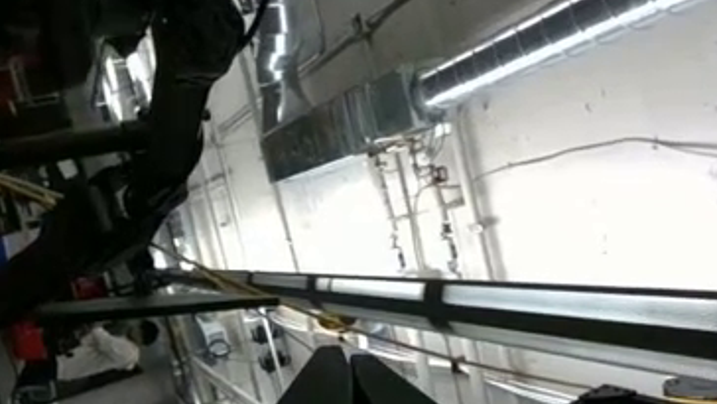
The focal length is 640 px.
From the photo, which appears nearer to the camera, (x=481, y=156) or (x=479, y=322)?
(x=479, y=322)

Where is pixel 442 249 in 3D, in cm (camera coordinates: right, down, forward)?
(40.3, 24.0, 319.7)

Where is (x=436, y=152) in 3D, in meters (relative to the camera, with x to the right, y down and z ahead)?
(0.363, -0.229, 3.161)

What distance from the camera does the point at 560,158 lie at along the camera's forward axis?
2.546m

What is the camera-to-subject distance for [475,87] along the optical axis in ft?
8.207

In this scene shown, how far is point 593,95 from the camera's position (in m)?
2.373

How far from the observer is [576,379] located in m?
2.540

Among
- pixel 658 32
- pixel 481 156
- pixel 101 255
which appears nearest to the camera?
pixel 101 255

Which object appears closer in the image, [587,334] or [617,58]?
[587,334]

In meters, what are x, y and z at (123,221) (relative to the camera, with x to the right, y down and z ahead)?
(-0.233, 0.019, 0.611)

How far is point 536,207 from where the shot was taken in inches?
106.05

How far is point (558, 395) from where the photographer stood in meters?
2.636

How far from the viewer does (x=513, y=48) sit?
7.452 ft

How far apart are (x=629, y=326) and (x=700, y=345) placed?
7.43 inches

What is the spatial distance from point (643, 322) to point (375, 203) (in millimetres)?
2129

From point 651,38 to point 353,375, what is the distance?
231.6cm

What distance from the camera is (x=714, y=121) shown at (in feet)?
6.683

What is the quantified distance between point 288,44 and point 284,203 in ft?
3.533

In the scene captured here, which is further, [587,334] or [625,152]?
[625,152]

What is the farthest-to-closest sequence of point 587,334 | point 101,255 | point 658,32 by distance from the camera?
point 658,32, point 587,334, point 101,255

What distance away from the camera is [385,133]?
9.609ft

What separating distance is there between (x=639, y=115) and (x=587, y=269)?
0.614 meters

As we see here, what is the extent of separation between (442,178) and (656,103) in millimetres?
1105
